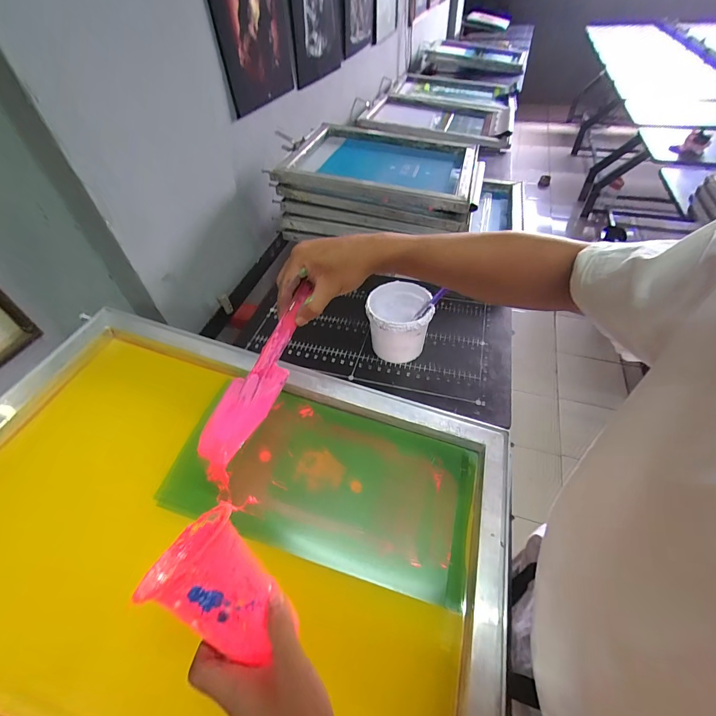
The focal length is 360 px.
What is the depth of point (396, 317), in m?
0.67
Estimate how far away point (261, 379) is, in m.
0.39
